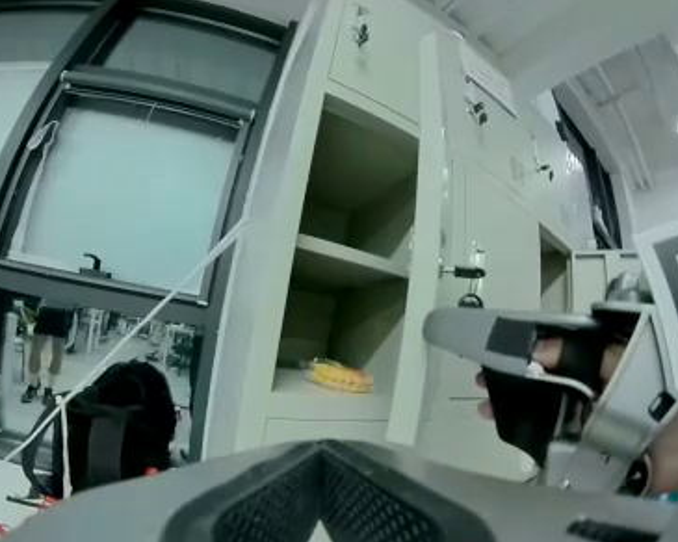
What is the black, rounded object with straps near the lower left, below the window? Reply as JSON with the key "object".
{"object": "backpack"}
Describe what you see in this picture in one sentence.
A tall, pale metal locker cabinet with keys in its locks stands open beside a dark-framed window, showing shelves with a yellow item on one of them, while a hand-held gripper is visible at the right and a black bag sits at the lower left.
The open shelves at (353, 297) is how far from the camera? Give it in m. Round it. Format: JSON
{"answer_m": 0.70}
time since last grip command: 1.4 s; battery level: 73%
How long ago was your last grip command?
My last grip command was 1.4 s ago.
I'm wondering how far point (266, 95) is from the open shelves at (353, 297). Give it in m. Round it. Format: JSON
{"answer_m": 1.00}
